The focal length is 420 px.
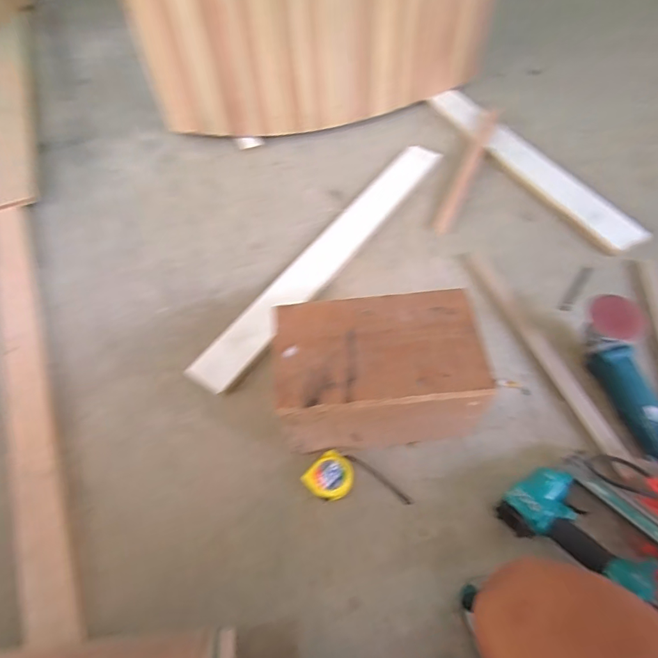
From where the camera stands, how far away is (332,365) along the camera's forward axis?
0.584 meters

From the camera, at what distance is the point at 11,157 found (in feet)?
4.169

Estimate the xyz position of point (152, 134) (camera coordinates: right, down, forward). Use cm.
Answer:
(-53.5, -59.0, 132.1)

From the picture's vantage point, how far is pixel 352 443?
667mm

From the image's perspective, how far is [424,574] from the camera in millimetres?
603

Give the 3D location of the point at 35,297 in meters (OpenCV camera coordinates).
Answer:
(-0.646, -0.068, 0.958)

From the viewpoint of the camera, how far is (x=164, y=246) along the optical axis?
1.051 meters

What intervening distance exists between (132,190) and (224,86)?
1.247 feet

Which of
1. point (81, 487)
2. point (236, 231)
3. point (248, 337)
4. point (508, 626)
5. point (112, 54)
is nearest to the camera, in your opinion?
point (508, 626)

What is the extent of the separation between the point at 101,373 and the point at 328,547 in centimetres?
53.7

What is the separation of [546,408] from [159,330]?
0.772 m

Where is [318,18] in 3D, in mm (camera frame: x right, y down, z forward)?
(-25, -775, 1074)

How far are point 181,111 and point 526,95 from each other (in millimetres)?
1171

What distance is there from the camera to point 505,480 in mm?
645

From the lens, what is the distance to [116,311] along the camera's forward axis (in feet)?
3.054

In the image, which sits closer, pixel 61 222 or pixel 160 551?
pixel 160 551

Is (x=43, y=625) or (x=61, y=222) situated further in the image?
(x=61, y=222)

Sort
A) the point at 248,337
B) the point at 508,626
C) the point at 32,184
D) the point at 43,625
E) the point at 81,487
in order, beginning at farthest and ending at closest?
the point at 32,184 > the point at 248,337 > the point at 81,487 > the point at 43,625 > the point at 508,626

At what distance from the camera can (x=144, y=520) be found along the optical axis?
2.159 ft

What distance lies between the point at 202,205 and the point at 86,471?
69.9cm

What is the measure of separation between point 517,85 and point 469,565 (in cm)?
160.0

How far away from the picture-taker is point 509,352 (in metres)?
0.805

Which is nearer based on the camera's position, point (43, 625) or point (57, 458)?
point (43, 625)
